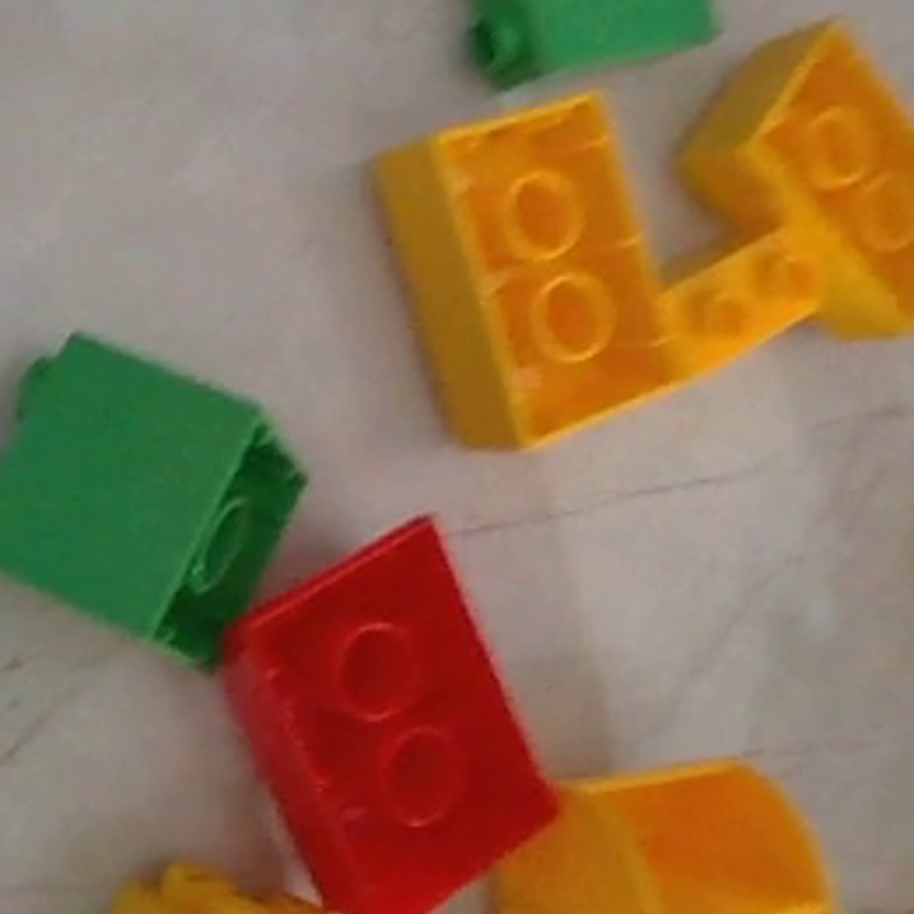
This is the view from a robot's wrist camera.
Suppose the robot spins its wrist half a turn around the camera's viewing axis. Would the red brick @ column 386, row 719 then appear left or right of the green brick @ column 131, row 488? left
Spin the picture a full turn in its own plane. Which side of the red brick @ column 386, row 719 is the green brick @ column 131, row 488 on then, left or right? left
